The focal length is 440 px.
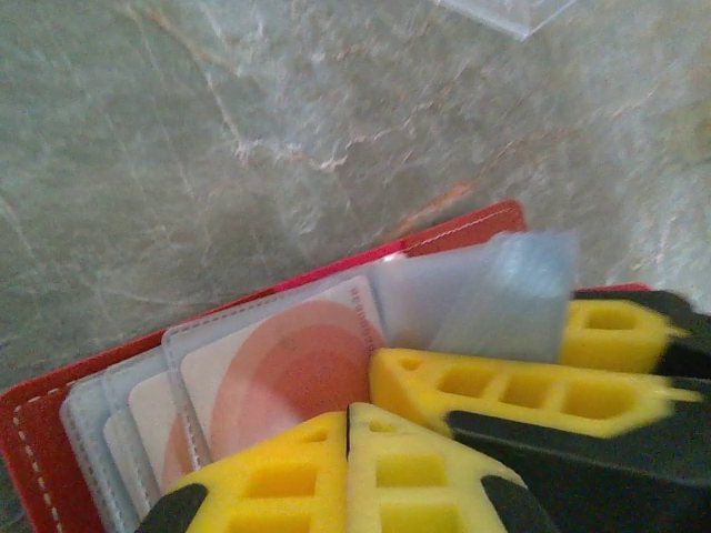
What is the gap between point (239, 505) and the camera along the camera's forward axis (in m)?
0.06

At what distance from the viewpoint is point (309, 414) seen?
99mm

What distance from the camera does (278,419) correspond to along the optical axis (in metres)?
0.09

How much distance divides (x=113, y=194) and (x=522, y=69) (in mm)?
183

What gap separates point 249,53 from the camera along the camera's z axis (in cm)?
11.3

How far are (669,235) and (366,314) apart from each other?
28.8cm

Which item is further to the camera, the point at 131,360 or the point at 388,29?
the point at 388,29

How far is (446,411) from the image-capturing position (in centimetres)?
8.0

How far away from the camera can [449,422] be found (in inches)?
3.00

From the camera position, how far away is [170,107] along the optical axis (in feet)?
0.32

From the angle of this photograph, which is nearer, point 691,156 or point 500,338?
point 500,338

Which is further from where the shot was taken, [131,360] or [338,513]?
[131,360]

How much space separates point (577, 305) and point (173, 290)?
0.10 metres

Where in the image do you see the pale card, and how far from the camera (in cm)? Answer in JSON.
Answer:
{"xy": [283, 368], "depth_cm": 9.7}

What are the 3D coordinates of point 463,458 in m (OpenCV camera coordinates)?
(0.018, 0.030, 0.067)

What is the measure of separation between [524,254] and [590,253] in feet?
0.52

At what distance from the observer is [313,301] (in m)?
0.10

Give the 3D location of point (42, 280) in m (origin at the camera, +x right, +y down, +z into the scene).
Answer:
(-0.058, 0.002, 0.081)
